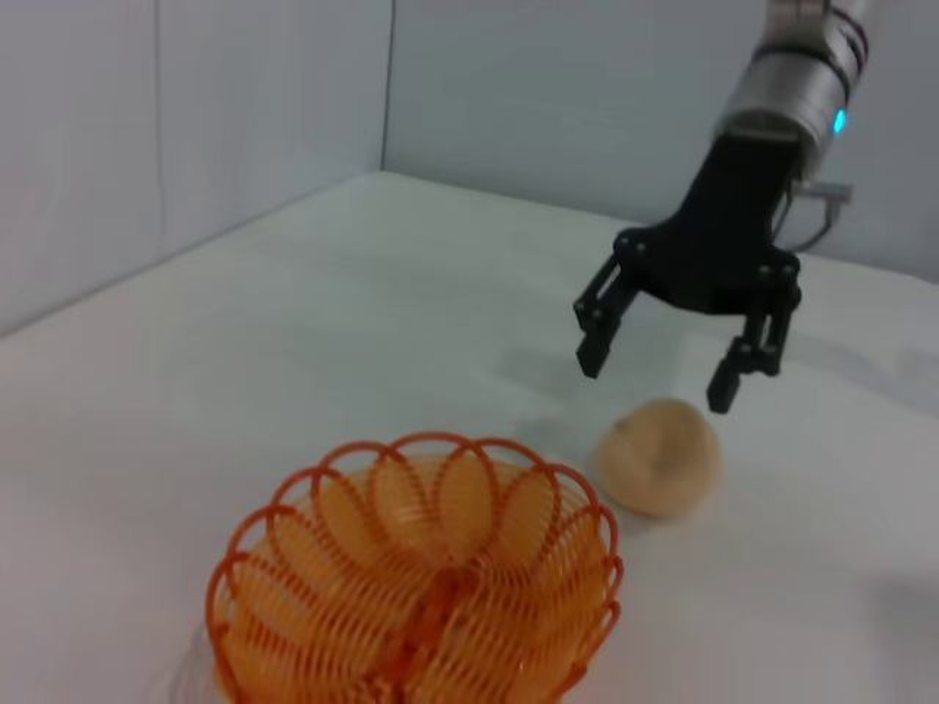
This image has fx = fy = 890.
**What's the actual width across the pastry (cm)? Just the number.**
6.2

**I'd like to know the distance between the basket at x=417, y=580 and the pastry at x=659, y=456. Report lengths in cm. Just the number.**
14.2

